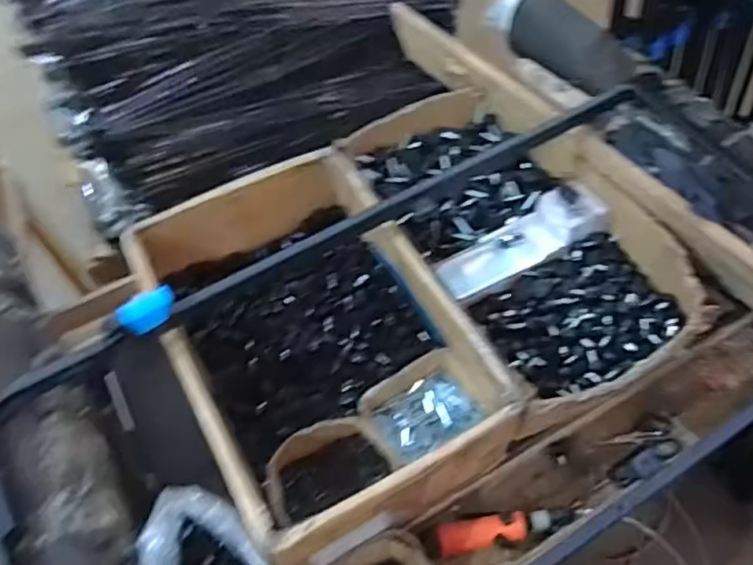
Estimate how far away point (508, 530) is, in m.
0.82
